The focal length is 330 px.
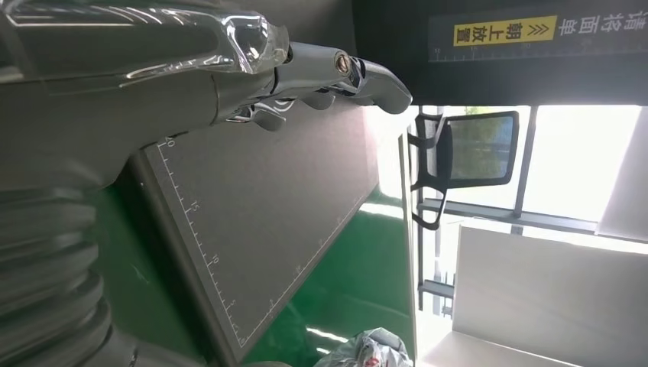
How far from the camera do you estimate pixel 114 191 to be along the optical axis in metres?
0.188

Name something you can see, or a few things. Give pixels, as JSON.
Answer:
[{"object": "package", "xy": [367, 348]}]
